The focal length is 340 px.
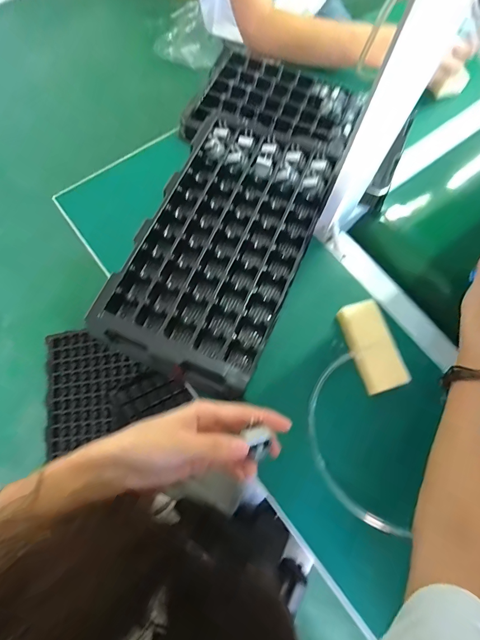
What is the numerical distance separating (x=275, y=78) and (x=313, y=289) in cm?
40.4

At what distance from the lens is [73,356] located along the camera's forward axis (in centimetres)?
105.3

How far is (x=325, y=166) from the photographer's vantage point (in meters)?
0.476

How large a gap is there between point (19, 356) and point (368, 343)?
182.9 cm

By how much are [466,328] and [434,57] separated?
304mm

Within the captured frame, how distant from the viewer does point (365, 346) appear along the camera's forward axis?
46.8cm

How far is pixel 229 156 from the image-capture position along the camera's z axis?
48.2 centimetres

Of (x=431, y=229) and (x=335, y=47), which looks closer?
(x=335, y=47)

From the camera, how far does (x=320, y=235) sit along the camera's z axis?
543 mm

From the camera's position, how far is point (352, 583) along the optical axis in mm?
367

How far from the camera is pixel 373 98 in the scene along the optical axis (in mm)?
344

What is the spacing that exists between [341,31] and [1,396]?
2.004m

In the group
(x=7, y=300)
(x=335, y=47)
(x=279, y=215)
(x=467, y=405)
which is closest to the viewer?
(x=467, y=405)

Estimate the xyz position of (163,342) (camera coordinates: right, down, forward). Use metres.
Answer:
(-0.089, 0.025, 0.395)

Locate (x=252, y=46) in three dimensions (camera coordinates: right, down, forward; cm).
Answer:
(2.3, -52.6, 65.9)

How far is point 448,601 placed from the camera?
25.2cm

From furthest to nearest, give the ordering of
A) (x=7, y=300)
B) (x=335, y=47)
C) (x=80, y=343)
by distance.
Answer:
(x=7, y=300) > (x=80, y=343) > (x=335, y=47)

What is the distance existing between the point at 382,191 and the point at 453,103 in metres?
0.263

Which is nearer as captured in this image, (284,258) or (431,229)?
(284,258)

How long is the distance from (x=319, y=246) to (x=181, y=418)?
34.3 cm

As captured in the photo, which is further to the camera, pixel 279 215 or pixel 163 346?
pixel 279 215

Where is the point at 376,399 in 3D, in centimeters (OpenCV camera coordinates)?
(18.0, 10.6, 45.4)

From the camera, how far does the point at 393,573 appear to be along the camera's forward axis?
1.148ft
